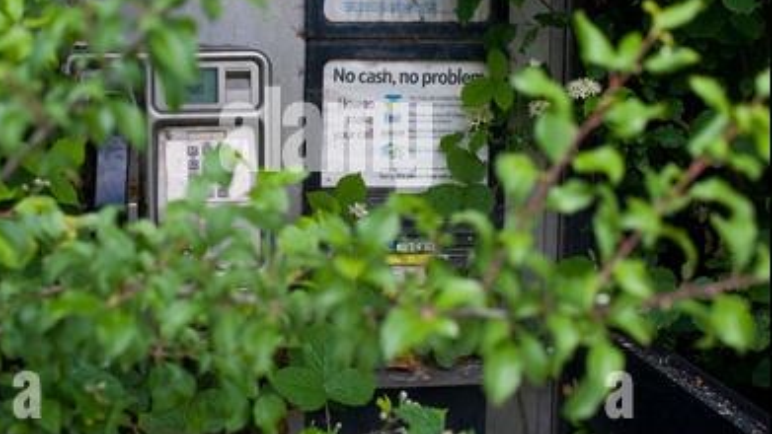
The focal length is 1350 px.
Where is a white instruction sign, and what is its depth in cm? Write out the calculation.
Location: (391, 119)
Endpoints: (322, 154), (486, 73)
Size in pixels = √((486 − 322)² + (154 − 73)²) = 183 px
Physical size ≈ 22.5 cm
Distance = focal length × physical size / size in pixels = 1350 × 22.5 / 183 = 166.0 cm
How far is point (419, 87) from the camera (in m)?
1.657
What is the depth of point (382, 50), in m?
1.646
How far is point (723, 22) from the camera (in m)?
1.470
